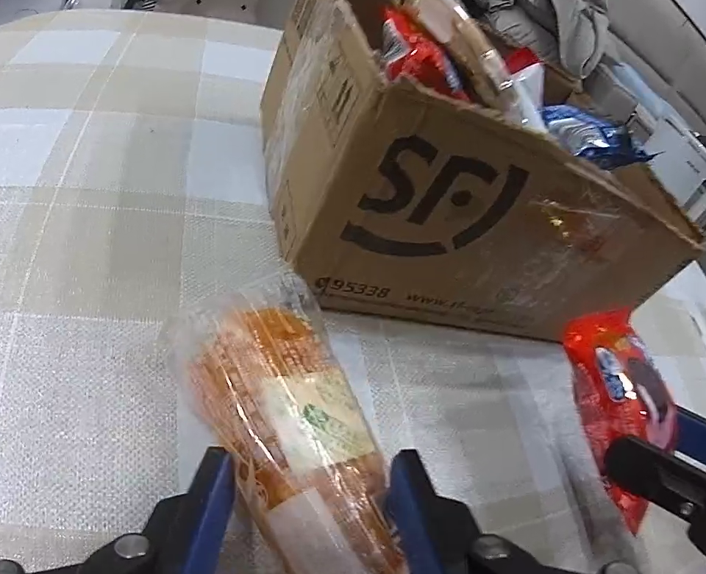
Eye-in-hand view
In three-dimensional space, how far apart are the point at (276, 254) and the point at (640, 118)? 2489 mm
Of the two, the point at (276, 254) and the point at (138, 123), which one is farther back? the point at (138, 123)
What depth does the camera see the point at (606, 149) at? 244 mm
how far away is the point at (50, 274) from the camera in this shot 173 mm
